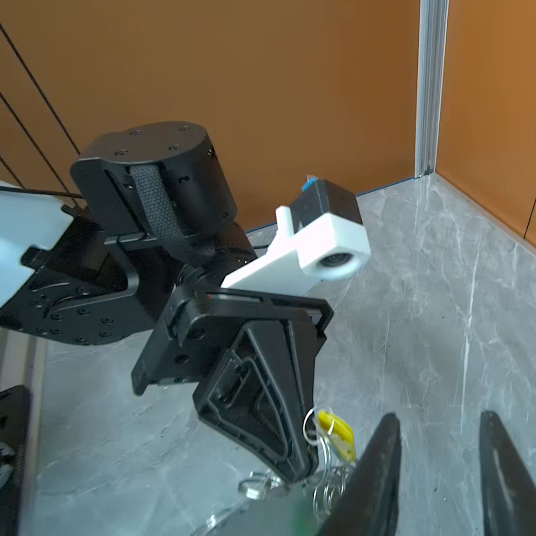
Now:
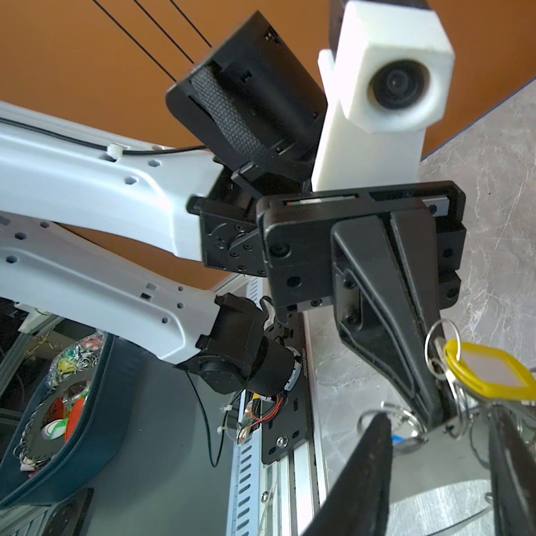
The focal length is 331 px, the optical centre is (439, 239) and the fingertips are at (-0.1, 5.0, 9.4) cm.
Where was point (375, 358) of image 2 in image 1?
[242, 432]
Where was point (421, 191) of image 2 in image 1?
[304, 303]
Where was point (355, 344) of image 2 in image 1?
[220, 420]
